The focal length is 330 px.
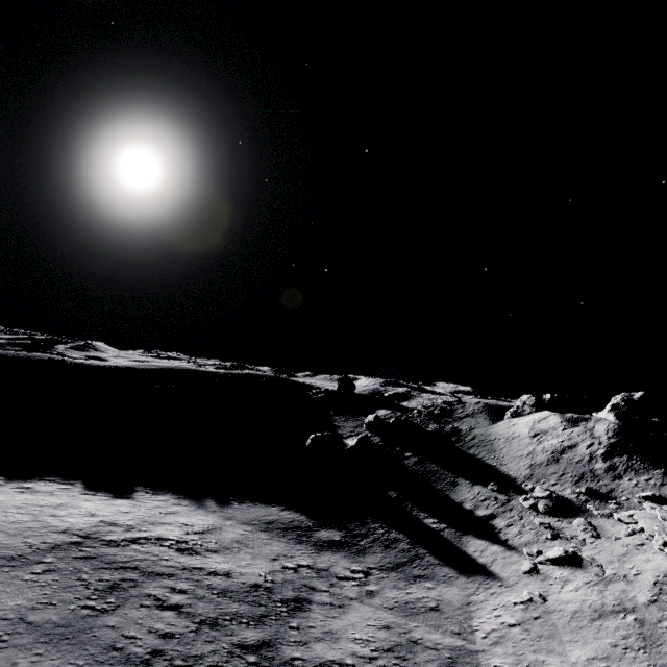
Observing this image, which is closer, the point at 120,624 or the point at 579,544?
the point at 120,624

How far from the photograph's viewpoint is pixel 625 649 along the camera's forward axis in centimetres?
1381

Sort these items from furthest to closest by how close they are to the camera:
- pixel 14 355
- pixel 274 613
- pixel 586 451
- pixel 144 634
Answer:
1. pixel 14 355
2. pixel 586 451
3. pixel 274 613
4. pixel 144 634

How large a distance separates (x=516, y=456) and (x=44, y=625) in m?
32.7

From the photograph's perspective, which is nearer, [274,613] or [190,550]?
[274,613]

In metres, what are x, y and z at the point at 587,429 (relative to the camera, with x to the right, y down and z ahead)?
(23.76, 9.02, 31.22)

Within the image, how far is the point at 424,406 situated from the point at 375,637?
33.4 metres

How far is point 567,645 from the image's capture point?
1444 cm

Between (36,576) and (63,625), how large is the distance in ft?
10.9

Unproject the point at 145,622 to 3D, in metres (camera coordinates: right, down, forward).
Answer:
(-6.93, 10.65, 12.28)

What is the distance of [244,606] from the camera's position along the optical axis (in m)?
14.3

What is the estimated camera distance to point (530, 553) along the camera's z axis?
786 inches

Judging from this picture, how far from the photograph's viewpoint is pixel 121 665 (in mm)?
10484

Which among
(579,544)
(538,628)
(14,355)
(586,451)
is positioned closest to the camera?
(538,628)

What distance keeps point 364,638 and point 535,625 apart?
8308mm

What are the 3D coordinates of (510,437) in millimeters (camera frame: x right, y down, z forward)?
(17943, 10533, 33875)

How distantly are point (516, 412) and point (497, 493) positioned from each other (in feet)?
49.9

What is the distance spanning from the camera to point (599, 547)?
19.5 m

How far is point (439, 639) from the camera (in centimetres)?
1468

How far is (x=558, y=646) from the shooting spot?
1444 cm

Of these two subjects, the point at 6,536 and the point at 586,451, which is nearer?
the point at 6,536

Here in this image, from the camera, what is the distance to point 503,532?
22.4 m

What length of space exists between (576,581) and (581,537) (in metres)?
3.78
